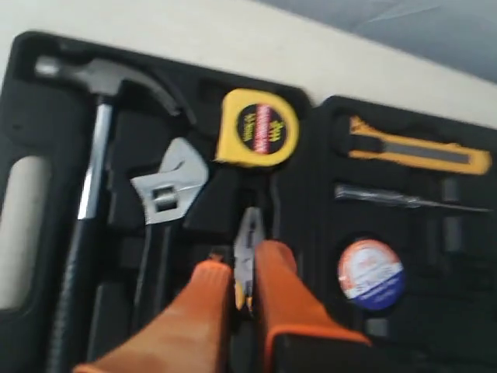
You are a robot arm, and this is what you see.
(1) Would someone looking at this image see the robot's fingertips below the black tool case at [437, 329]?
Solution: no
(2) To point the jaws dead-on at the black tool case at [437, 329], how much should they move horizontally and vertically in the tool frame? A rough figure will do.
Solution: 6 in to the right, then 6 in down
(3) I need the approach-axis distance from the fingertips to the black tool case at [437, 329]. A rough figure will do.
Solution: 5 in
